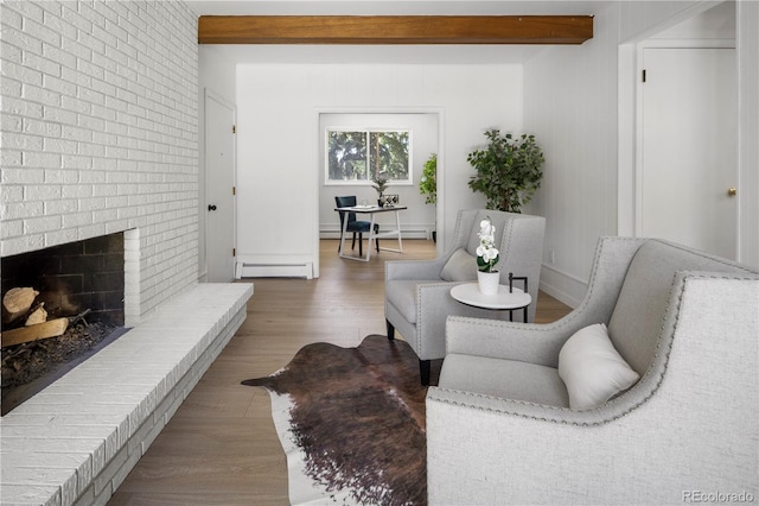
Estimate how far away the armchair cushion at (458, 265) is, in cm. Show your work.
Opposite edges: (440, 273), (476, 273)
Physical span ≈ 23.1 cm
Span in the image = 476 − 440 = 36 px
Focal length ≈ 480 px
Distance from the camera = focal length × physical span ÷ span in the image = 480 × 23.1 ÷ 36 = 308.0 cm
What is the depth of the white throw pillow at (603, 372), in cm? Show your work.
Opposite edges: (569, 337), (611, 399)
Physical span ≈ 20.6 cm
Span in the image = √((611 − 569)² + (399 − 337)²) = 75 px
Distance from the camera = focal length × physical span ÷ span in the image = 480 × 20.6 ÷ 75 = 131.8 cm
